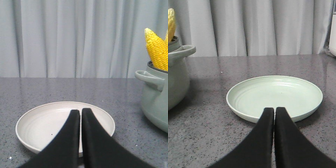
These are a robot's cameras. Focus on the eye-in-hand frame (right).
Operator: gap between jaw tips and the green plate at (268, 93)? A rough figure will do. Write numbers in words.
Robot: three hundred ten millimetres
